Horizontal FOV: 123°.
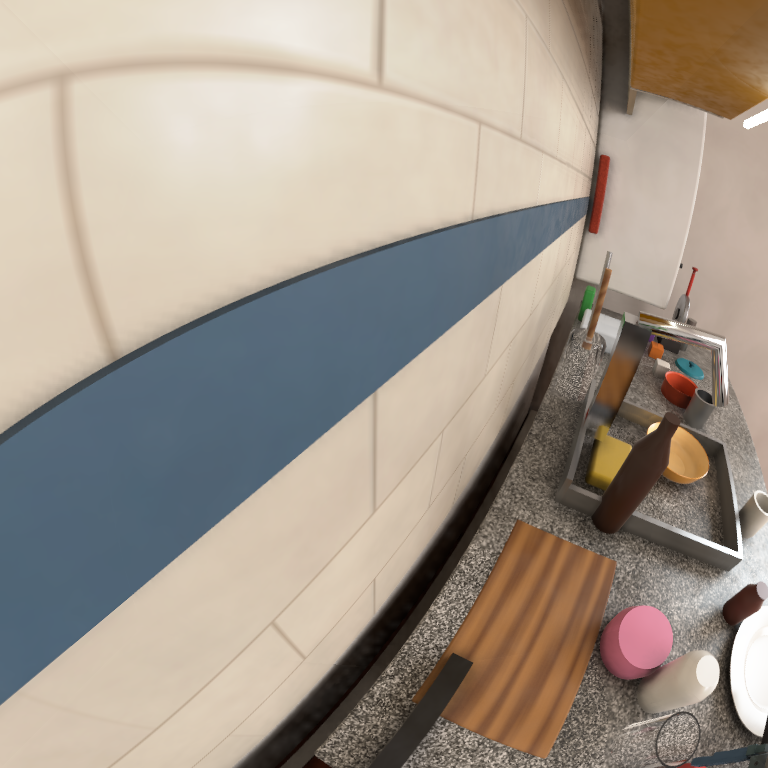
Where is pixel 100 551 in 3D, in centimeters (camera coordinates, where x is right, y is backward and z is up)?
(-8.1, -7.2, -4.8)

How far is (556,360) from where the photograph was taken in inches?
75.22

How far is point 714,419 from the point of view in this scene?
0.74m

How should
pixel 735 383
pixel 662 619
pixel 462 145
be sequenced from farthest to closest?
pixel 735 383, pixel 662 619, pixel 462 145

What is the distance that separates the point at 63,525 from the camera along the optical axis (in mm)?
61

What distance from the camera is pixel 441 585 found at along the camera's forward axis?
1.24 metres

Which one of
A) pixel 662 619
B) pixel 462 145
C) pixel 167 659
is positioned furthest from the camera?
pixel 662 619

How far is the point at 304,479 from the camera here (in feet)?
0.53

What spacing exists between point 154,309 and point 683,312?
4.737 feet

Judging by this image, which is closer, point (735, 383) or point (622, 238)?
point (622, 238)

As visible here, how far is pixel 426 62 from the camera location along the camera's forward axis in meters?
0.12

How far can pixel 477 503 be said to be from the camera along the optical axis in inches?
62.05

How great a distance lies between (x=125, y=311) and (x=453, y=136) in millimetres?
180

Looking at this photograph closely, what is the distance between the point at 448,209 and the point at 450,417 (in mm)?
202

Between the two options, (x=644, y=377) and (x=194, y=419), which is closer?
(x=194, y=419)

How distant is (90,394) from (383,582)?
0.39 metres

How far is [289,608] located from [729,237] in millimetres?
2037

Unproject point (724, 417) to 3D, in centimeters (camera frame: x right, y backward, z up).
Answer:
(104.6, -74.7, -10.3)

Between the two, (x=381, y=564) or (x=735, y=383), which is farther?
(x=735, y=383)

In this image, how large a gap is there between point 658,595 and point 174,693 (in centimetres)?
64.7

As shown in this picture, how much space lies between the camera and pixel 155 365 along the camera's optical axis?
7.7 cm

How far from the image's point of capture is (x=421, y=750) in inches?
10.26

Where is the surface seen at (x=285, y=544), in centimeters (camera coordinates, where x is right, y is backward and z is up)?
(-5.0, -16.6, -8.2)
